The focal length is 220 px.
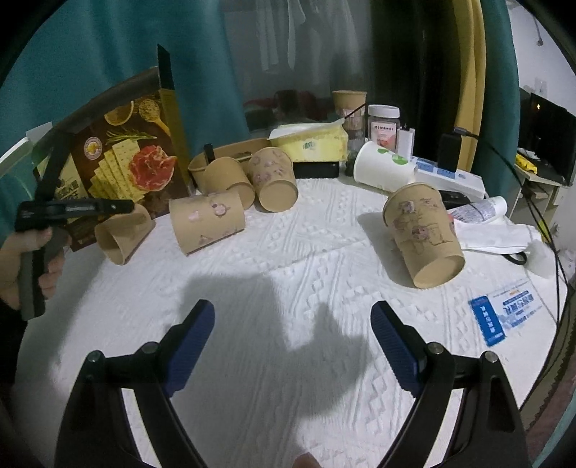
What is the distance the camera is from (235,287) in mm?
220

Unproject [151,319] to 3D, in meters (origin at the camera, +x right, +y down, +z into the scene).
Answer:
(-0.152, 0.086, 0.194)

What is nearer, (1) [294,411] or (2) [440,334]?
(1) [294,411]

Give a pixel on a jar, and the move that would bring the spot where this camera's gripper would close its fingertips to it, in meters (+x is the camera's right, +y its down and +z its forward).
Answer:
(383, 126), offset (0.185, -0.265, 0.241)

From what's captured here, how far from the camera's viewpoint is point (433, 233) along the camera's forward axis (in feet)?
0.533

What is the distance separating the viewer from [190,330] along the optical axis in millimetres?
85

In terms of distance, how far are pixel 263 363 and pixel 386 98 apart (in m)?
1.107

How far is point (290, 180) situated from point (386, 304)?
223 mm

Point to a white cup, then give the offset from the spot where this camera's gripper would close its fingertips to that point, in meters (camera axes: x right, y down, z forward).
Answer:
(382, 167), offset (0.130, -0.141, 0.157)

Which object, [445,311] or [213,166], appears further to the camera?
[213,166]

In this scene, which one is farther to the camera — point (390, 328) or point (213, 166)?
point (213, 166)

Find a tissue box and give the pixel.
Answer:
[310, 142]

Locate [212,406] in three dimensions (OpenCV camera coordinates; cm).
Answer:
(-6.1, 12.9, 12.9)

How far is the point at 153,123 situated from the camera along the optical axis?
10.45 inches

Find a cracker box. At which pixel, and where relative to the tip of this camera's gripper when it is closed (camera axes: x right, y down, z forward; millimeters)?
(126, 158), offset (-277, -175, 147)

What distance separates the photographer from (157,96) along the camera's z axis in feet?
0.796

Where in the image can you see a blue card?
[500,313]

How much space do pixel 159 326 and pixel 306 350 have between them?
151 millimetres

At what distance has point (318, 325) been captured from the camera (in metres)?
0.178

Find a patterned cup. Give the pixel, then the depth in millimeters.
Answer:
(207,221), 243 millimeters

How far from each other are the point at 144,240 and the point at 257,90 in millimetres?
730

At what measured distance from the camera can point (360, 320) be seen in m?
0.175

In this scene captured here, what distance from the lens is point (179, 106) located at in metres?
0.346
